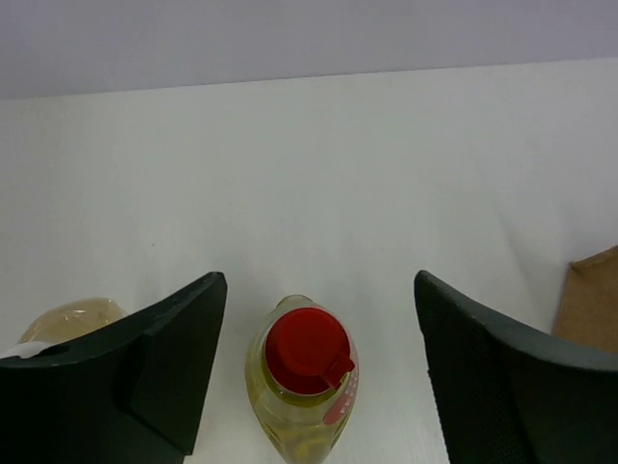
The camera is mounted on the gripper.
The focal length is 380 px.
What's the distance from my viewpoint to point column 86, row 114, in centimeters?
It's roughly 40.8 centimeters from the lens.
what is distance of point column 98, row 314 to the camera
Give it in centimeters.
Roughly 17.9 centimeters.
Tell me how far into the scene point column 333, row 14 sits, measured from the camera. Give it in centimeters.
Somewhere near 38.6 centimeters.
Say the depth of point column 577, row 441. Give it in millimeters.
It's roughly 58 millimeters from the lens.
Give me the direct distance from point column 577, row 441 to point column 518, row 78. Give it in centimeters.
Estimated: 52.7 centimeters.
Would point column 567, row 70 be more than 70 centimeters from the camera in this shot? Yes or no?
No
